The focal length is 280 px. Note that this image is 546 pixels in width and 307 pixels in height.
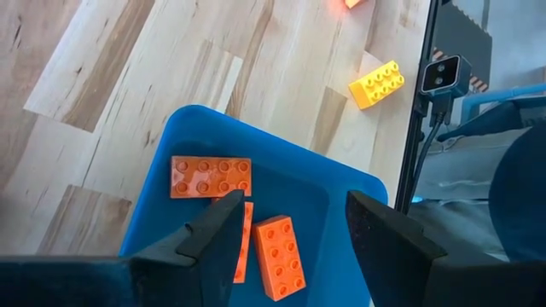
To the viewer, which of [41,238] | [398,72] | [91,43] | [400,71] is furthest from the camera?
[400,71]

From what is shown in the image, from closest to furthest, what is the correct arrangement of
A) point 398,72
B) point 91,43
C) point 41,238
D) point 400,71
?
point 41,238 < point 91,43 < point 398,72 < point 400,71

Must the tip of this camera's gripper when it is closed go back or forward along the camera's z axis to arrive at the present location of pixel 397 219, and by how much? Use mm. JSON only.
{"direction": "back", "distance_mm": 31}

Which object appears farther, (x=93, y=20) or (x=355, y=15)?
(x=355, y=15)

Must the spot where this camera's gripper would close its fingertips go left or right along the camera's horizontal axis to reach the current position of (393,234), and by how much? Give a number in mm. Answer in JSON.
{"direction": "right", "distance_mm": 21}

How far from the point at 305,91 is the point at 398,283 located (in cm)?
24.1

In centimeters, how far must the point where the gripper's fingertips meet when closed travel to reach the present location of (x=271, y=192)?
15.2

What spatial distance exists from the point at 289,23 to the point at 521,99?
1.093m

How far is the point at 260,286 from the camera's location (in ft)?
0.813

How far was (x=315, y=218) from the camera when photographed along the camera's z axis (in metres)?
0.279

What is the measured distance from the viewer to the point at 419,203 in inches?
14.08

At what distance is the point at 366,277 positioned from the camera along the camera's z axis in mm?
89

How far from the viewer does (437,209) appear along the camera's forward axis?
1.208 ft

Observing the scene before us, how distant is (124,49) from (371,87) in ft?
0.794

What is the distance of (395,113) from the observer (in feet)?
1.127

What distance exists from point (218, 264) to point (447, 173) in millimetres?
391

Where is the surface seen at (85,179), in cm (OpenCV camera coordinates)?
(-13.9, 1.7, 20.1)

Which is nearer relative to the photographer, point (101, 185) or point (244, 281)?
point (101, 185)

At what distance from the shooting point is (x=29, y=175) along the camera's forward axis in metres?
0.187

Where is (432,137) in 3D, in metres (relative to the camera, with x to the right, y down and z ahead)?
(0.192, -0.022, 0.334)

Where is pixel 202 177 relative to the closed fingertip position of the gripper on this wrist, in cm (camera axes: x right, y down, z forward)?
(-6.6, -0.2, 10.4)

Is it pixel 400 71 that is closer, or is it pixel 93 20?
pixel 93 20

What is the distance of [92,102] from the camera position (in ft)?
0.680

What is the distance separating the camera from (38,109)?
19.3 cm

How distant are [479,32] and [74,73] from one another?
250.8 centimetres

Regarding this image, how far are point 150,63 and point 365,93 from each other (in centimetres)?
21.5

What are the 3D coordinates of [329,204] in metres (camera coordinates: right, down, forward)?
(0.057, 0.050, 0.287)
